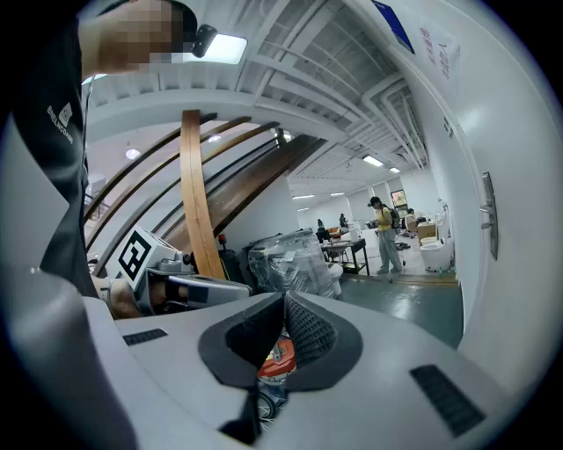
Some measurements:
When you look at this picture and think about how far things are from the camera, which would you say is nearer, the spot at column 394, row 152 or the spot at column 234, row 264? the spot at column 234, row 264
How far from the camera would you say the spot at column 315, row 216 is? 4.68 meters
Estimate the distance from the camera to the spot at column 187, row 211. 0.76 meters
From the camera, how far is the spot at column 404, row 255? 2.72 meters
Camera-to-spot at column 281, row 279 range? 1.18 meters
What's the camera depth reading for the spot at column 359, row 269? 2.34 meters
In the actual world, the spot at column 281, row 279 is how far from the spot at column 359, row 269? 1.93 meters
